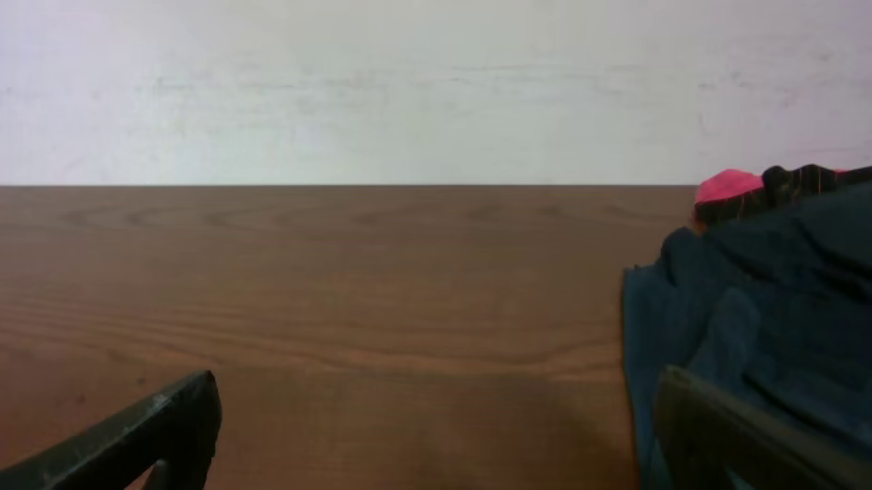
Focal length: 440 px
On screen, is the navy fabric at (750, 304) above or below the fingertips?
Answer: above
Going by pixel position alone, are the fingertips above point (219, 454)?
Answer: yes
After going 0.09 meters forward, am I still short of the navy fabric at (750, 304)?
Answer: yes
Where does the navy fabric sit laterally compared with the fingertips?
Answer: 0.221 meters right
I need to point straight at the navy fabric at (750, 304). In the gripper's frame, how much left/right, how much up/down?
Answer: 0.221 meters right, 0.095 meters down
